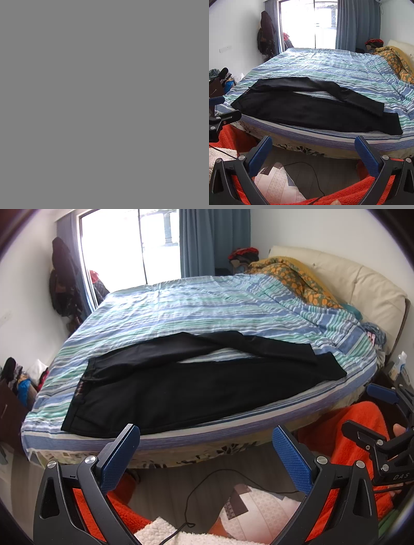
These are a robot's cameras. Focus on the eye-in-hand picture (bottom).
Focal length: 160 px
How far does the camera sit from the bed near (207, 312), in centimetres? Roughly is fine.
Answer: About 84 centimetres.
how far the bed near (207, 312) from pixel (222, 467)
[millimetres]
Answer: Looks like 828 millimetres.
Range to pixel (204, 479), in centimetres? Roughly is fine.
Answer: 65 centimetres.
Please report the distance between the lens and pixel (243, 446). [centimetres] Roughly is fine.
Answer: Roughly 42 centimetres from the viewpoint.
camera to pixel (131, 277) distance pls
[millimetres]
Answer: I'd say 2511 millimetres.
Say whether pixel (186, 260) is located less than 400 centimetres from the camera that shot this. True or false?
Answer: True
